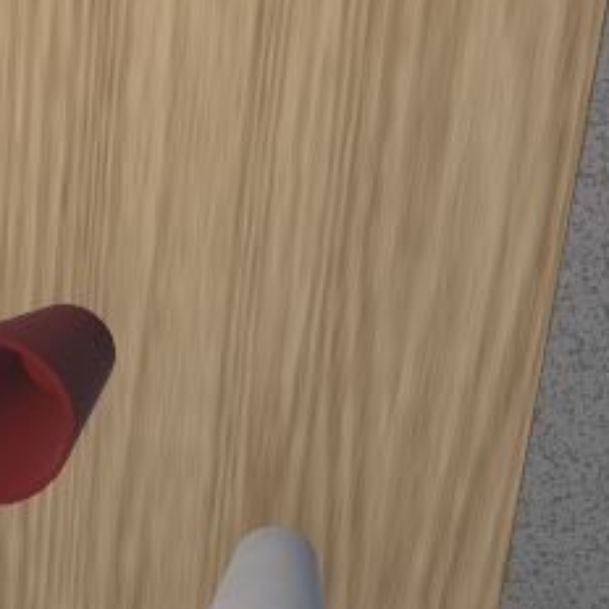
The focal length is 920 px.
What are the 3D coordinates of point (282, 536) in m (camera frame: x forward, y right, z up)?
(0.469, -0.011, -0.119)

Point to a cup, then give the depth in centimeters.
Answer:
(3, 402), 43.6 centimeters

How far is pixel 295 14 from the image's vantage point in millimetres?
434

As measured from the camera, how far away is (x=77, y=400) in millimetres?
368

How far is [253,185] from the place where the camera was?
17.73 inches

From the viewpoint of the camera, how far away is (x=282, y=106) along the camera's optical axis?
0.44m

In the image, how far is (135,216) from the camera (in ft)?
1.49

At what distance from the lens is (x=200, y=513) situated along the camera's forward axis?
484 mm

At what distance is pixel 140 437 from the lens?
0.48 m

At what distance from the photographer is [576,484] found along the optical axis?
49.41 inches
